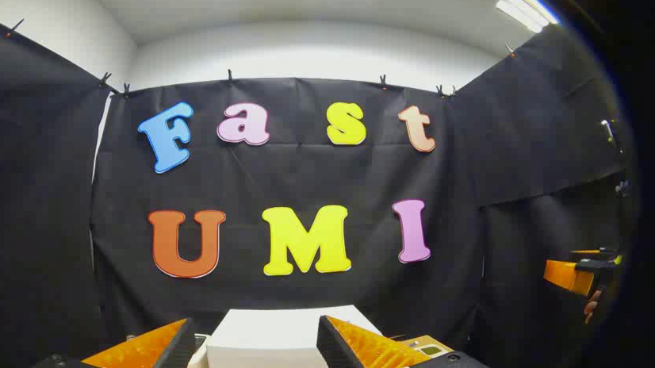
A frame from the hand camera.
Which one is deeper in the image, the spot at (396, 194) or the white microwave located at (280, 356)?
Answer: The spot at (396, 194).
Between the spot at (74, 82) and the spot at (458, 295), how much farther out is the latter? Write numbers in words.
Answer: Forty centimetres.
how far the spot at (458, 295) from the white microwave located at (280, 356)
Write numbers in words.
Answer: Ninety-one centimetres.
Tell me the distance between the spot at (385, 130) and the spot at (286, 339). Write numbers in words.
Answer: Ninety-nine centimetres.
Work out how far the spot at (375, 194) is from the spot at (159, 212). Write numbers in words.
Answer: Eighty-four centimetres.
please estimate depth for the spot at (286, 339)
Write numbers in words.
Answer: Forty-four centimetres.
